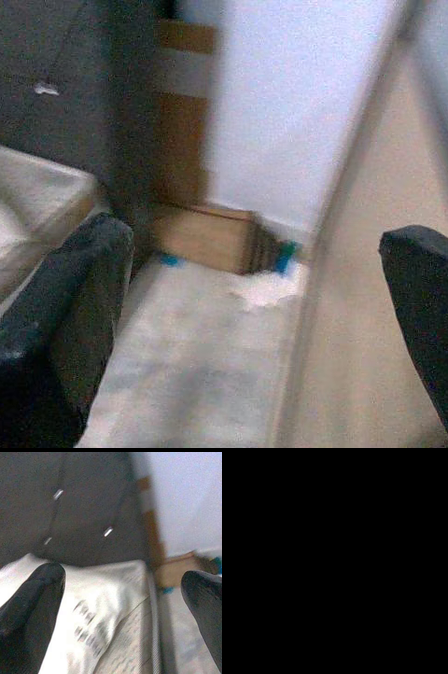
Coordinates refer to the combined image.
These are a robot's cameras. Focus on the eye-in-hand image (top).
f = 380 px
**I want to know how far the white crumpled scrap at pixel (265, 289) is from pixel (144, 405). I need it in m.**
Estimated: 0.468m.

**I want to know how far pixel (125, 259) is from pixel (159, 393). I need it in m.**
Estimated: 0.885m.

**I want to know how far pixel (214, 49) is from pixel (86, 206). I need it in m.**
Estimated: 0.556m.

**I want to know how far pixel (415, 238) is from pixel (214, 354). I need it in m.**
Estimated: 0.939m.

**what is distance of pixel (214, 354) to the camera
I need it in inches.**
The camera is 38.0in from pixel (214, 354).

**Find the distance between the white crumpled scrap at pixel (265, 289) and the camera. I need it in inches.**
Maybe 45.1in.

